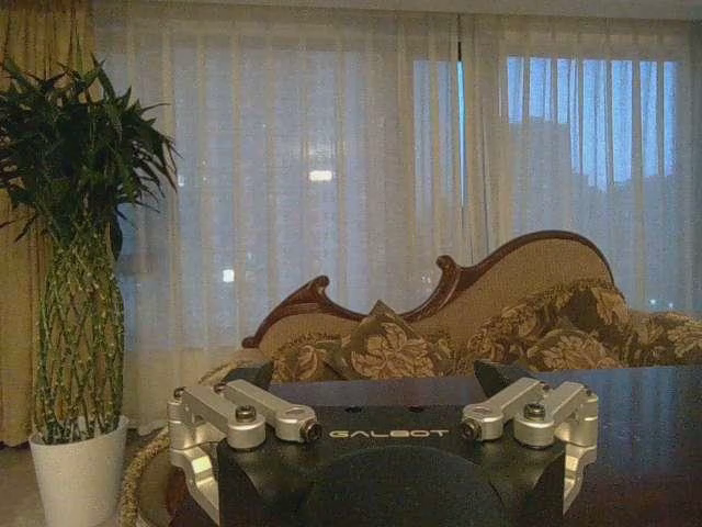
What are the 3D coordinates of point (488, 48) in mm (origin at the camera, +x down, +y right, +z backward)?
(-1325, 817, -2594)

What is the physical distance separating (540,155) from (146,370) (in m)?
2.661

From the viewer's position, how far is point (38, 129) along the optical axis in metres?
1.494

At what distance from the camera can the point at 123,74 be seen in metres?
2.351

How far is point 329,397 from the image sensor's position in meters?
0.575

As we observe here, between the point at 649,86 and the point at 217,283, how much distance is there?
2.917 meters

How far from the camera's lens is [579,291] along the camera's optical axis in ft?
5.693

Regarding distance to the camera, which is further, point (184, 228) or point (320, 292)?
point (184, 228)

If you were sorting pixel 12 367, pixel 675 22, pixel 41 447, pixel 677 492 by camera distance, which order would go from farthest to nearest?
1. pixel 675 22
2. pixel 12 367
3. pixel 41 447
4. pixel 677 492

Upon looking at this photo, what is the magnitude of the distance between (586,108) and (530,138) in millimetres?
410

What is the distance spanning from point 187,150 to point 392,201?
1201 mm

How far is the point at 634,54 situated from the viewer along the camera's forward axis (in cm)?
267.4

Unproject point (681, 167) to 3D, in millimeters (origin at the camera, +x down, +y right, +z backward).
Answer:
(-642, 2086, -2724)

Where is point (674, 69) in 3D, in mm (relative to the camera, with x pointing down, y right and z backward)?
(-1251, 2020, -2704)

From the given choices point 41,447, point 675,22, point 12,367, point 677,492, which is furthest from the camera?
point 675,22

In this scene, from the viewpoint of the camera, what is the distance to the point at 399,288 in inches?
101.95

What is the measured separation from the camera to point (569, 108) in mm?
2660

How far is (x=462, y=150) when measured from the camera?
8.516ft

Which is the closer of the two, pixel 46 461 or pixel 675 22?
pixel 46 461

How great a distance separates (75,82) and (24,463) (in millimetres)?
1861

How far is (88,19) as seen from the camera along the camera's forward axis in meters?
2.221

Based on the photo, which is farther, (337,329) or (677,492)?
(337,329)

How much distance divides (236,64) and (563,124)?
198.9cm
